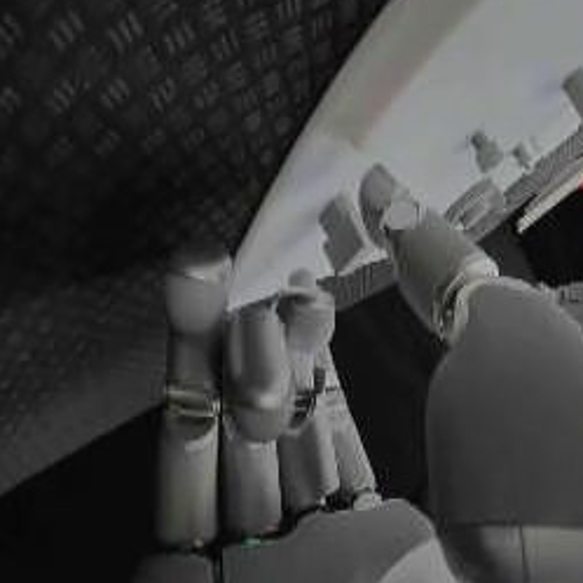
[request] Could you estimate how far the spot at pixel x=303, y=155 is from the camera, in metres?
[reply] About 0.103 m.
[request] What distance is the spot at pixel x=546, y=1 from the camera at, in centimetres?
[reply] About 6.2 cm.
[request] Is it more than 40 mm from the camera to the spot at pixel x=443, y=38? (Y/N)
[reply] Y.
